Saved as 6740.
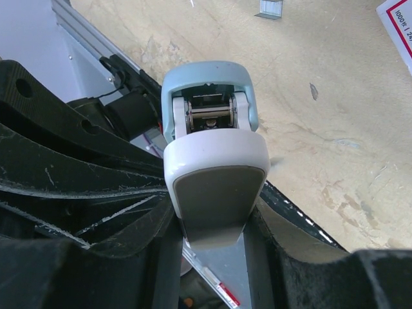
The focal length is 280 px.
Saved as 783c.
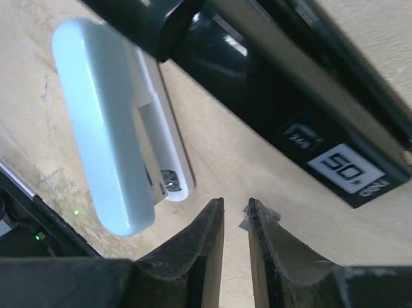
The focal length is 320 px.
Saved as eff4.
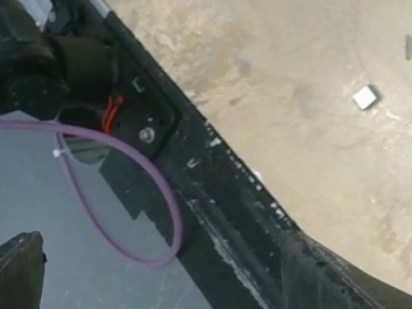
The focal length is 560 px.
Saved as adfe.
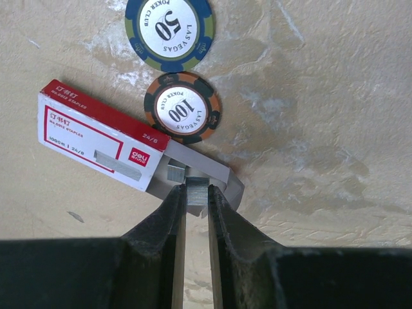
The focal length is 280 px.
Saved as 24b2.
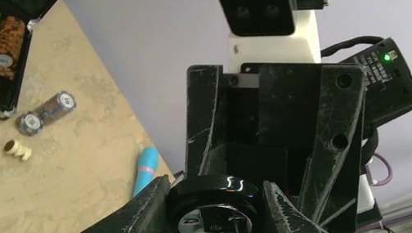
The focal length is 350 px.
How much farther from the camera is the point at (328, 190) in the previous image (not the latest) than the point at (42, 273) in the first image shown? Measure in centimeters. 12.7 cm
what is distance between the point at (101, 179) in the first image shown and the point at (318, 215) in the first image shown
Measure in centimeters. approx. 25.1 cm
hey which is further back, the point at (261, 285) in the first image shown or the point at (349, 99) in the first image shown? the point at (349, 99) in the first image shown
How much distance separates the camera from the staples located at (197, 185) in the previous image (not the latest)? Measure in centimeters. approx. 14.8 cm
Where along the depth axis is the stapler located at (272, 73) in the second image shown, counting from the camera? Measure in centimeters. approx. 8.7 cm
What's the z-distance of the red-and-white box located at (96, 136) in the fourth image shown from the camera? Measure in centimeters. approx. 14.3 cm
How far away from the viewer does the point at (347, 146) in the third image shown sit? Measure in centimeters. approx. 37.3 cm
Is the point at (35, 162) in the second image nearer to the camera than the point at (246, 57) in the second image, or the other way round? the point at (246, 57) in the second image
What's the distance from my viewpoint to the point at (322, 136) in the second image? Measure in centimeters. approx. 9.3 cm
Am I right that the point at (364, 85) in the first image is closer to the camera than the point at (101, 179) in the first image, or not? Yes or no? no
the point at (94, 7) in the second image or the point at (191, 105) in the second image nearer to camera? the point at (94, 7) in the second image
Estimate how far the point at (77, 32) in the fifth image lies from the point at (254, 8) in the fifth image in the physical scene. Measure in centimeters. approx. 74.3 cm
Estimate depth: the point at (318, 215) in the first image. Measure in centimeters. approx. 30.3 cm
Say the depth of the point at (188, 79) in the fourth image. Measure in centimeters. approx. 13.3 cm
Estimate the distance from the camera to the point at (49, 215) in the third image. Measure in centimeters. approx. 61.2 cm
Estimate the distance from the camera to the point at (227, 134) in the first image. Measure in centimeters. approx. 7.1 cm
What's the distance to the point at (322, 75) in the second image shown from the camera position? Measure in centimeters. approx. 9.5 cm
